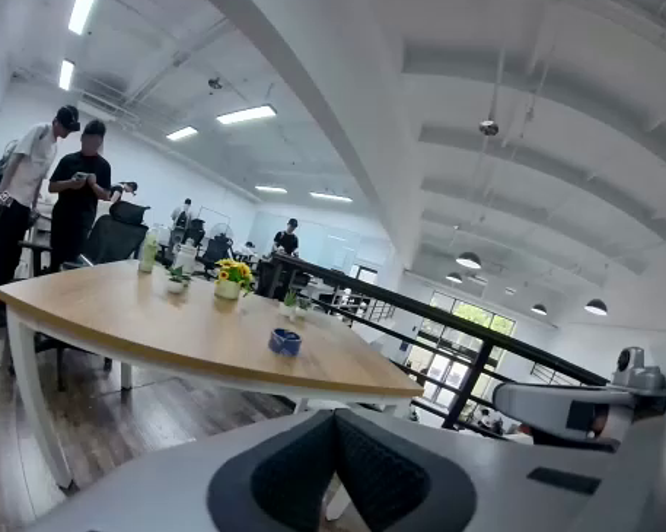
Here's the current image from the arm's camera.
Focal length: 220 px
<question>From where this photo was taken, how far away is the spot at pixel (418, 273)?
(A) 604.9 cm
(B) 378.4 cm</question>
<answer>(A) 604.9 cm</answer>
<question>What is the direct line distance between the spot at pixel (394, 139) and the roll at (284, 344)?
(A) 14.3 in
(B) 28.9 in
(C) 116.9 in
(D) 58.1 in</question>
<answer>(C) 116.9 in</answer>
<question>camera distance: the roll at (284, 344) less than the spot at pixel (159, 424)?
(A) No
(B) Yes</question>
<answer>(B) Yes</answer>
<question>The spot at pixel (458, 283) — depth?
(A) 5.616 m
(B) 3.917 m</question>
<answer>(A) 5.616 m</answer>
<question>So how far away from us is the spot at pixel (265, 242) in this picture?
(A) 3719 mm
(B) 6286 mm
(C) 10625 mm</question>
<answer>(B) 6286 mm</answer>
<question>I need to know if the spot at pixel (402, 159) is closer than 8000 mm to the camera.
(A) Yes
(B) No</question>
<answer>(A) Yes</answer>
